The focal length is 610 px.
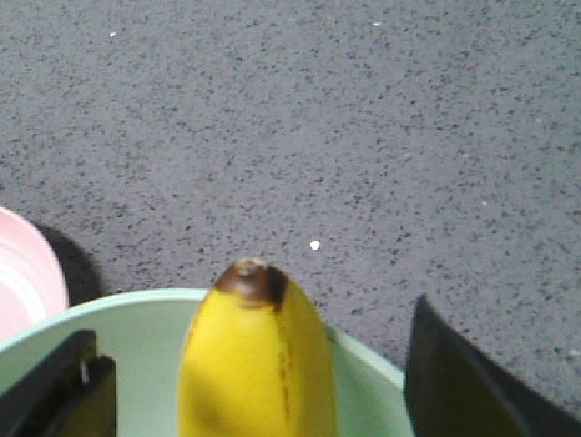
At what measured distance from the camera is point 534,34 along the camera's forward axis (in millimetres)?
333

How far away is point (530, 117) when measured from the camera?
0.305 metres

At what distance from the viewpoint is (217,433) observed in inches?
5.74

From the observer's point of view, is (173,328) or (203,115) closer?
(173,328)

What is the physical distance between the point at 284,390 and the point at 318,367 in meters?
0.011

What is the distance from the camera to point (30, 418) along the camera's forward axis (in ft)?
0.264

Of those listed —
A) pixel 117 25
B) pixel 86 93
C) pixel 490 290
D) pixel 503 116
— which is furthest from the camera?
pixel 117 25

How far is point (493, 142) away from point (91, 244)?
0.209m

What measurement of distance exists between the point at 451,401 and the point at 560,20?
29.6cm

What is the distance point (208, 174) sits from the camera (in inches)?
12.99

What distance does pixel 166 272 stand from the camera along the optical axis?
30.1cm

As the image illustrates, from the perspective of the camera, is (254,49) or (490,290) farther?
(254,49)

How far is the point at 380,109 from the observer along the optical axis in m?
0.328

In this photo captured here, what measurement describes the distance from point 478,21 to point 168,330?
254 mm

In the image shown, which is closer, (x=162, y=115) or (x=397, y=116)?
(x=397, y=116)

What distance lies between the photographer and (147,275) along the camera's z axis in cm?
30.2

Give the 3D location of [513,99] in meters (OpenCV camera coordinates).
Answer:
(0.110, -0.059, 0.313)

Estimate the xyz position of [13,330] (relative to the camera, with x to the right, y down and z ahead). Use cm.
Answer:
(-13.6, 5.5, 29.5)

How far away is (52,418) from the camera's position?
0.283 ft

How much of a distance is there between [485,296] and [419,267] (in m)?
0.029

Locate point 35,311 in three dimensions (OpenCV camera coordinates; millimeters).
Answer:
(-125, 45, 294)

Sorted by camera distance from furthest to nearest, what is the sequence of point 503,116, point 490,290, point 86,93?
1. point 86,93
2. point 503,116
3. point 490,290

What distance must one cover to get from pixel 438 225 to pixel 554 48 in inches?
4.69
